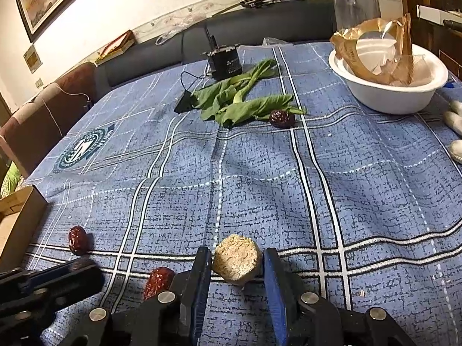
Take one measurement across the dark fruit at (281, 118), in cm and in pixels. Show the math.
Real size ≈ 2.7 cm
Endpoints: (269, 117), (295, 121)
Size in the image = √((295 - 269)² + (121 - 117)²) = 26 px
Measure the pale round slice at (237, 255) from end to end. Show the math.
Real size ≈ 2.6 cm
Endpoints: (229, 283), (243, 236)
Size in the image = √((243 - 229)² + (283 - 236)²) = 49 px
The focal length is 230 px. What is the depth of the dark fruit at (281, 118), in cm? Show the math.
Distance = focal length · real size / size in the image = 230 · 2.7 / 26 = 23.9 cm
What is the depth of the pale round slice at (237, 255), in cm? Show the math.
Distance = focal length · real size / size in the image = 230 · 2.6 / 49 = 12.2 cm
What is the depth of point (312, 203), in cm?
15.7
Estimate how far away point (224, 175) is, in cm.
19.6
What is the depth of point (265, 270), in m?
0.11
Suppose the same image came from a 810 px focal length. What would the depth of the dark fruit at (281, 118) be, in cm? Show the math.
Distance = focal length · real size / size in the image = 810 · 2.7 / 26 = 84.1 cm
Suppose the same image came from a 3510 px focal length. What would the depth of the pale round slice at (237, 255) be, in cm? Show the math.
Distance = focal length · real size / size in the image = 3510 · 2.6 / 49 = 186.2 cm
